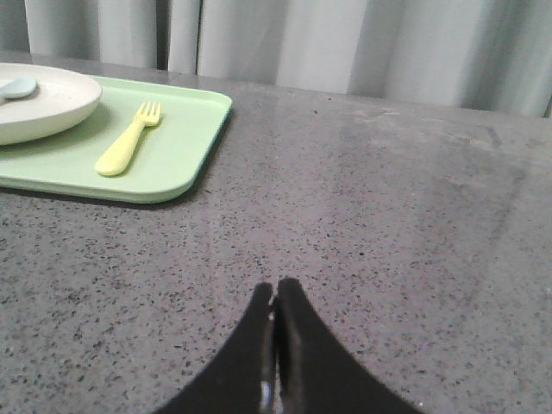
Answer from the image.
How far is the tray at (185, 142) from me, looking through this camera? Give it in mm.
401
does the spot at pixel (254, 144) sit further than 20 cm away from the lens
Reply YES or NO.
YES
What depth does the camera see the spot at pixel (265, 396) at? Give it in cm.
7
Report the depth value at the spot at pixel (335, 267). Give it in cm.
26
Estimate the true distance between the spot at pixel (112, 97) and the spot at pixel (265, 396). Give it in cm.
49
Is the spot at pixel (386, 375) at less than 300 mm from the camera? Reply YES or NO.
YES
